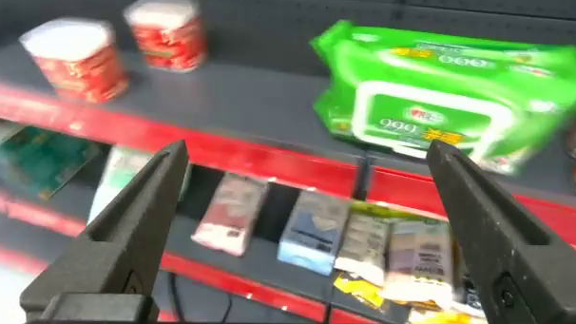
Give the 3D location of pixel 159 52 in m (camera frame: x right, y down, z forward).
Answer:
(-0.181, -0.153, 0.438)

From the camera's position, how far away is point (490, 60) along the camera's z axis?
25.5 cm

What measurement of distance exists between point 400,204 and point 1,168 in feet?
3.296

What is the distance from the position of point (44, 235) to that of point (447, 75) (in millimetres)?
1376

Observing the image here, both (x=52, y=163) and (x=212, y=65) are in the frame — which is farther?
(x=52, y=163)

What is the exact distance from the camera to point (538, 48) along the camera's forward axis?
0.261 metres

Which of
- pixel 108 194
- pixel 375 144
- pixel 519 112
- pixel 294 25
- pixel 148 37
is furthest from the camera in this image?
pixel 108 194

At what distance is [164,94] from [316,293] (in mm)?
473

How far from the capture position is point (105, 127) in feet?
1.347

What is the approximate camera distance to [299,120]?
36.9 centimetres

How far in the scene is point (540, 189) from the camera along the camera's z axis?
0.934 ft

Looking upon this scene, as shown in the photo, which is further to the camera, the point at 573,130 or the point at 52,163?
the point at 52,163

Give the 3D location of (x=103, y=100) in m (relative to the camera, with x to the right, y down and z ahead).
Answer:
(-0.238, -0.079, 0.399)

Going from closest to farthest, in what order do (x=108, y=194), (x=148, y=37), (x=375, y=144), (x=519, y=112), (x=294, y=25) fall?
1. (x=519, y=112)
2. (x=375, y=144)
3. (x=148, y=37)
4. (x=294, y=25)
5. (x=108, y=194)

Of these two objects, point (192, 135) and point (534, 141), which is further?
point (192, 135)

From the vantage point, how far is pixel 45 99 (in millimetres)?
426

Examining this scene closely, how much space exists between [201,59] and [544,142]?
1.414 feet

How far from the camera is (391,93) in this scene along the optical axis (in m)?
0.263

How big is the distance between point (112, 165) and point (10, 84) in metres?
0.327

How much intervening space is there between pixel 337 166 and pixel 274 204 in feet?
1.557

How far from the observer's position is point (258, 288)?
0.662 metres

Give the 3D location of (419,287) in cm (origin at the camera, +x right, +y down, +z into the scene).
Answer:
(23.5, 22.6, 58.1)

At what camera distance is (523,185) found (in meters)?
0.289
